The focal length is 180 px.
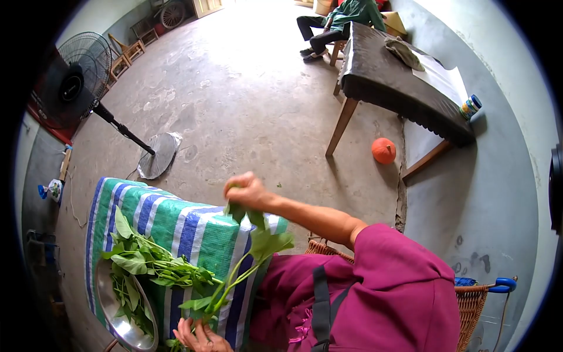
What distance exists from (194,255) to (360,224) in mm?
423

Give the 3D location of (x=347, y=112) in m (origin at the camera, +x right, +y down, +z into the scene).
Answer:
(0.245, -0.325, 0.697)

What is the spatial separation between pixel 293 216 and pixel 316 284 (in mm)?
171

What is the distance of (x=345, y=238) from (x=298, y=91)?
131.8 centimetres

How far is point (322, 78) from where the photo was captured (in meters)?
1.381

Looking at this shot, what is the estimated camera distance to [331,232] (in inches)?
13.90

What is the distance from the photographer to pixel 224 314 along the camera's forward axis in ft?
1.222

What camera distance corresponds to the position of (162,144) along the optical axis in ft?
3.657

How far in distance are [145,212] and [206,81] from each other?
4.766ft

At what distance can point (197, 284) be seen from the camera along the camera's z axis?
1.119ft

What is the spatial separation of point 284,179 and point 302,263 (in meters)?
0.687

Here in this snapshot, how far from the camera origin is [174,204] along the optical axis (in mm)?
454

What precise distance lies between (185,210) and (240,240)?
187 mm

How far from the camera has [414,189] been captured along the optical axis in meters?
0.974

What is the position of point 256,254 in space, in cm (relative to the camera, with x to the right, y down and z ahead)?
(-7.1, 13.9, 35.3)

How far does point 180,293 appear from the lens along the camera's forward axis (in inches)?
14.67

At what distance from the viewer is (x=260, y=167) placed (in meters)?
1.107

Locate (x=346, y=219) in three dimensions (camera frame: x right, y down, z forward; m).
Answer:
(0.119, 0.066, 0.363)
